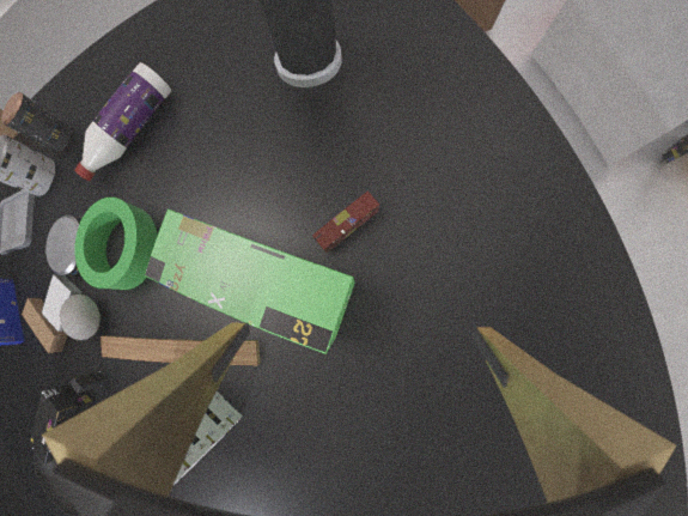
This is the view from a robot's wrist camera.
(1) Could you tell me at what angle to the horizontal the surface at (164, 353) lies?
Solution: approx. 0 degrees
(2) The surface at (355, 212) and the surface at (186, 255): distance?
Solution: approx. 0.175 m
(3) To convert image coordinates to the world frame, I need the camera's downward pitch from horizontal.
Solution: approx. 83 degrees
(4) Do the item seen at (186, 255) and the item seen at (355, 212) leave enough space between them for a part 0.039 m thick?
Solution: no
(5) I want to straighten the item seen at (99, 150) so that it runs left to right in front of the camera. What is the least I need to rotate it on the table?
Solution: approx. 55 degrees
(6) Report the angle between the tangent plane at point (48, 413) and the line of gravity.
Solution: approx. 90 degrees
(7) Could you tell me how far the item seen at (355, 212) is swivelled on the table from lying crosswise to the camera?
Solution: approx. 39 degrees
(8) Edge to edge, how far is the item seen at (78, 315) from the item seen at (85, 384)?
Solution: approx. 0.046 m
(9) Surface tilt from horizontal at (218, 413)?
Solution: approx. 90 degrees
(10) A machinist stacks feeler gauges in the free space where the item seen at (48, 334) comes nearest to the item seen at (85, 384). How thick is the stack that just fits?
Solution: approx. 0.080 m
